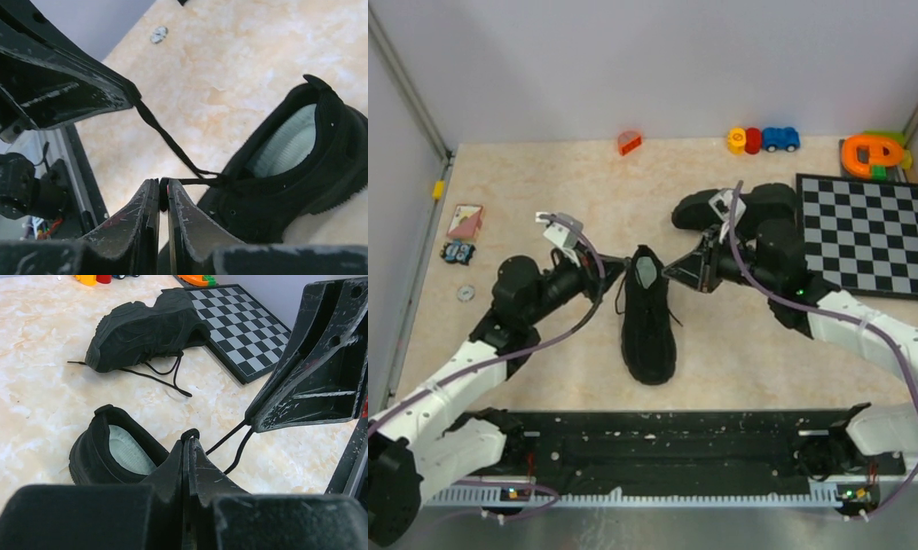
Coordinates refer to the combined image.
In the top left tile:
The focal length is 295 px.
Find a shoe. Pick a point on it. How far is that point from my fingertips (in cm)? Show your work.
Where the fingertips would meet: at (162, 184), depth ≈ 14.9 cm
Shoe: at (302, 162), depth ≈ 22.9 cm
Forward = object depth − fingertip depth = 22.9 − 14.9 = 8.0 cm
Right of the fingertips ≈ 10.8 cm
Down from the fingertips ≈ -0.6 cm
Distance = √(forward² + right² + down²) = √(8.0² + 10.8² + (-0.6)²) = 13.5 cm
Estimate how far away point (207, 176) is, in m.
0.382
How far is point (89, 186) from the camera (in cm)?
52.2
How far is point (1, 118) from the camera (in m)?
0.204
